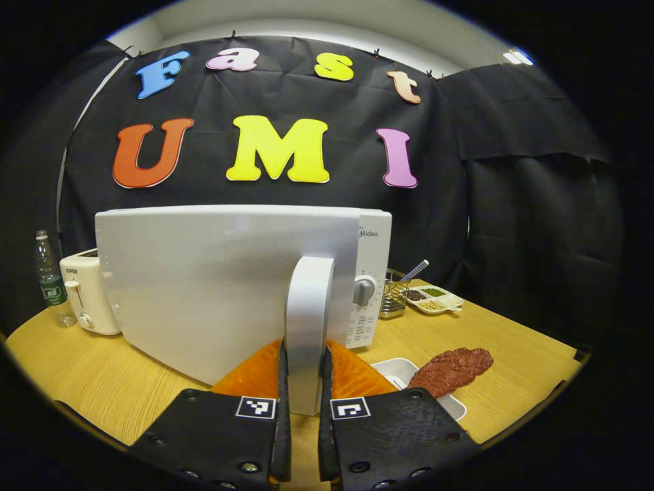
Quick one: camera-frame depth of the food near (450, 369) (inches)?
Maybe 6.3 in.
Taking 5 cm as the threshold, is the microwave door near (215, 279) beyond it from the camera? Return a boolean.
True
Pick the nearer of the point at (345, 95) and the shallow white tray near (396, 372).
The shallow white tray near (396, 372), I think.
